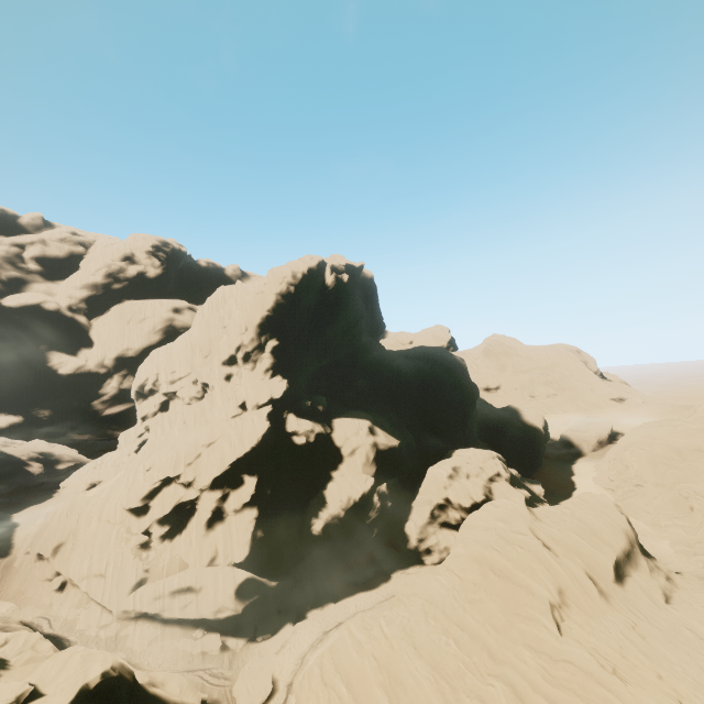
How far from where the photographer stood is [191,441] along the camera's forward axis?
44.6 m

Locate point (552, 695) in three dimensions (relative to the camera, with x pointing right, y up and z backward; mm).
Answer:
(9704, -16617, -17016)

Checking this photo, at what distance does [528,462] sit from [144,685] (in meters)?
64.4

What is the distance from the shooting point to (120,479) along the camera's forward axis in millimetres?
49594

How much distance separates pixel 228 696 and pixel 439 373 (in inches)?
2056

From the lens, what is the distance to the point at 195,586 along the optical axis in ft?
116

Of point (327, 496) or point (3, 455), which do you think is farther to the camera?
point (3, 455)

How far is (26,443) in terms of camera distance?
67.9m

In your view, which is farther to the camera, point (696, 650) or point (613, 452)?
point (613, 452)

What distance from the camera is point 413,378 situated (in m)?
64.4

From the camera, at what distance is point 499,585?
23641mm

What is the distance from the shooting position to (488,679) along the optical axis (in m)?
19.1

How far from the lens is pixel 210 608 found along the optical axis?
112 ft

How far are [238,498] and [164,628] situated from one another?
12813 millimetres

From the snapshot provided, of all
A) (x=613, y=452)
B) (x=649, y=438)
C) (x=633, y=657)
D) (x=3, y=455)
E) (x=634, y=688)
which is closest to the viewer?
(x=634, y=688)

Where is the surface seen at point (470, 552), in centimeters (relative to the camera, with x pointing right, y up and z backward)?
(900, -1528, -2680)

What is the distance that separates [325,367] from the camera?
5825 cm

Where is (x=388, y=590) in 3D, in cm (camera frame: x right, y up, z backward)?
(419, -2708, -4003)

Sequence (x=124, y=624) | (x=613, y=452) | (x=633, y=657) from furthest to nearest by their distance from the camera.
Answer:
(x=613, y=452), (x=124, y=624), (x=633, y=657)

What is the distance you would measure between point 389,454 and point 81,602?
37.2 metres

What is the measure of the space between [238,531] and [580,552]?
31804 millimetres

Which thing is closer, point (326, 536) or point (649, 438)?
point (326, 536)

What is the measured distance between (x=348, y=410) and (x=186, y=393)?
26245 mm
